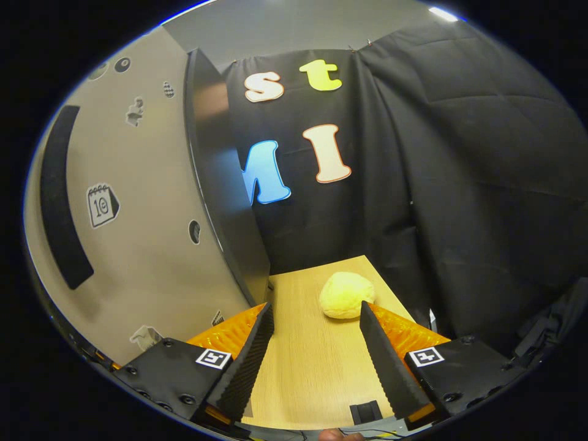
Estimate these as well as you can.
Q: Quick sanity check: the spot at <349, 185> more than 40 cm out from the camera? Answer yes or no.
A: Yes
Q: Quick sanity check: the spot at <324, 103> more than 140 cm out from the camera? Answer yes or no.
A: No
Q: Quick sanity check: the spot at <298, 281> more than 100 cm out from the camera? Answer yes or no.
A: No
Q: Quick sanity check: the spot at <201, 123> more than 16 cm out from the camera? Answer yes or no.
A: Yes
Q: Quick sanity check: the spot at <371, 219> more than 200 cm out from the camera? Answer yes or no.
A: No
Q: Quick sanity check: the spot at <231, 144> more than 90 cm out from the camera? Answer yes or no.
A: No
